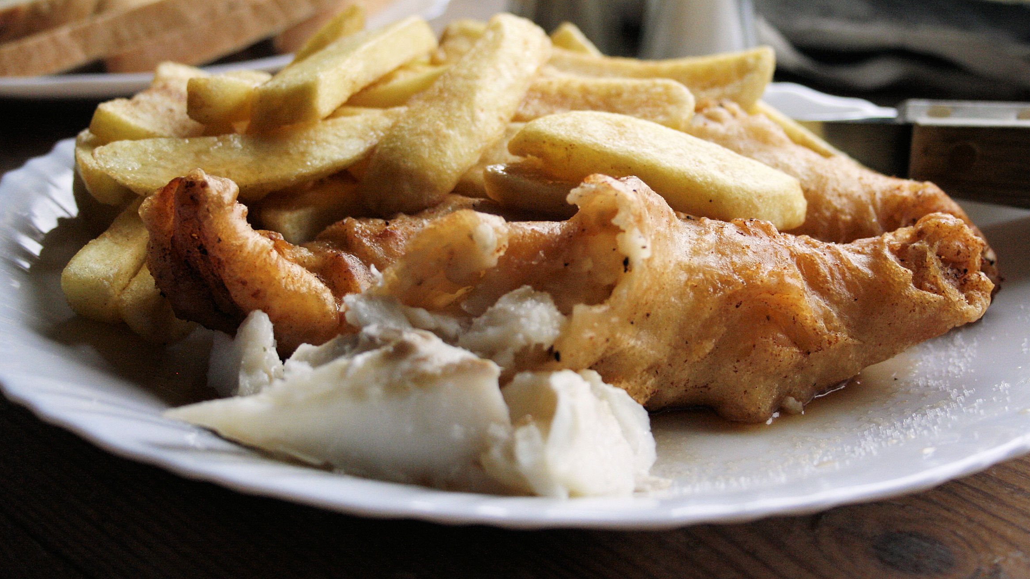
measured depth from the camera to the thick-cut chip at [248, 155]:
15in.
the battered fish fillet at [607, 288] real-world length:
7in.
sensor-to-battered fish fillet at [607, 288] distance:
14in.
